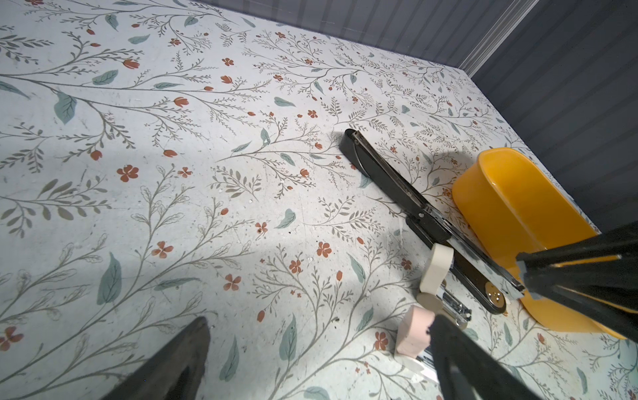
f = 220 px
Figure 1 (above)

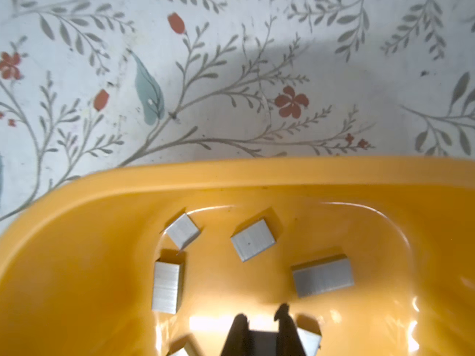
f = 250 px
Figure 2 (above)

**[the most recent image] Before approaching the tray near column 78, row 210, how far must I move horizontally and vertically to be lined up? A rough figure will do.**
0.05 m to the left; 0.05 m up

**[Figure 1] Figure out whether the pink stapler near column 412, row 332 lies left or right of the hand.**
right

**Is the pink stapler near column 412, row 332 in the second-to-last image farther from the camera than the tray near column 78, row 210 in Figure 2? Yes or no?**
yes

